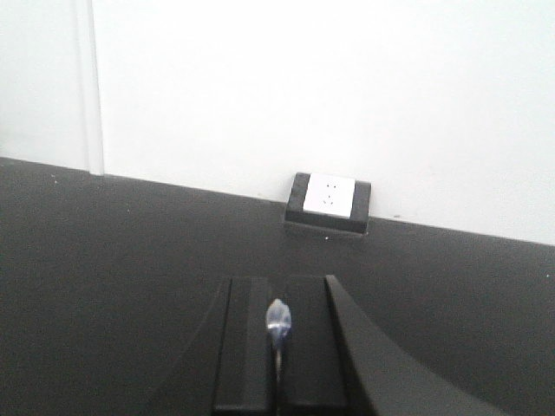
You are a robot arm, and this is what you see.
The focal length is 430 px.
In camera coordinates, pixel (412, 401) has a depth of 6.6 centimetres.
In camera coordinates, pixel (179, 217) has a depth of 77.3 centimetres.
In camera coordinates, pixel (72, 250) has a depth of 63.8 centimetres.
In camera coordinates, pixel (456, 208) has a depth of 80.4 centimetres.
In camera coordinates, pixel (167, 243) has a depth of 67.8 centimetres.
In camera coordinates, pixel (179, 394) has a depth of 7.3 centimetres.
